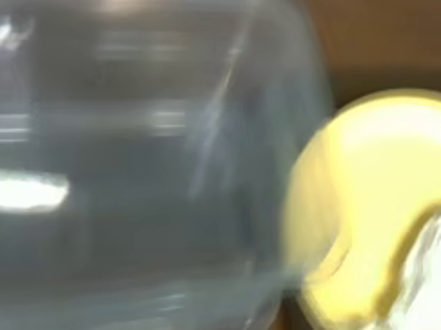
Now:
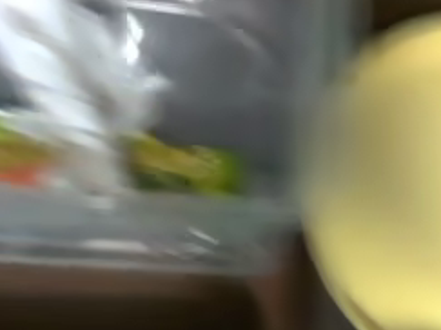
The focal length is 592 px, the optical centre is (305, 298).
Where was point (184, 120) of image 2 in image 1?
[171, 219]
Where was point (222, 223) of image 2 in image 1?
[232, 298]
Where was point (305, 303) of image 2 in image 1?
out of view
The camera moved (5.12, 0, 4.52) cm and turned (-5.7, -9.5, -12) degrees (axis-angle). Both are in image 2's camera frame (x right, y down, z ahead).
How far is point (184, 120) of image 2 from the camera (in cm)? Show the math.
Match in image 1: (171, 219)
Lens distortion: small
With the camera's turn undone = (171, 219) rotated by (5.7, 9.5, 12) degrees = (294, 145)
Shift in x = 294 - 184 = 110 px
Pixels from centre = 294 - 305 = -11 px
Depth = (focal length * move right - pixels from centre * move ahead) / shift = (592 * 5.12 - (-11) * 4.52) / 110 = (3031.04 - (-49.72)) / 110 = 3080.76 / 110 = 28.0 cm
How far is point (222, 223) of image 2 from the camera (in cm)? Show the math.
Match in image 1: (232, 298)
Lens distortion: small
With the camera's turn undone = (232, 298) rotated by (5.7, 9.5, 12) degrees = (338, 234)
Shift in x = 338 - 222 = 116 px
Pixels from centre = 338 - 305 = 33 px
Depth = (focal length * move right - pixels from centre * move ahead) / shift = (592 * 5.12 - 33 * 4.52) / 116 = (3031.04 - 149.16) / 116 = 2881.88 / 116 = 24.8 cm
